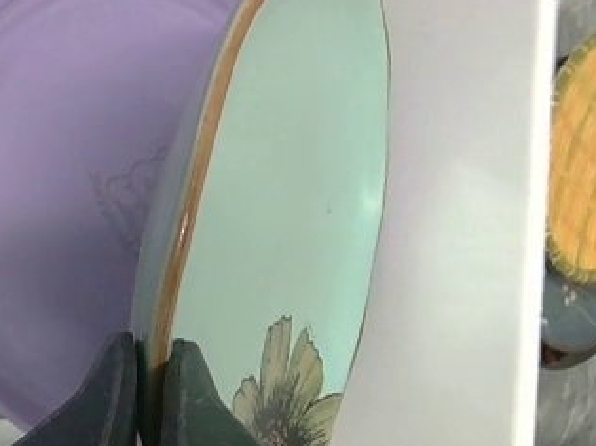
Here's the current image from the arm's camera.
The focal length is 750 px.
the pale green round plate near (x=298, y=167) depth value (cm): 21.2
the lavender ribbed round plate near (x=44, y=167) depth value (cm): 24.9
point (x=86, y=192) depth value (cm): 26.1
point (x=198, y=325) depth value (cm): 17.7
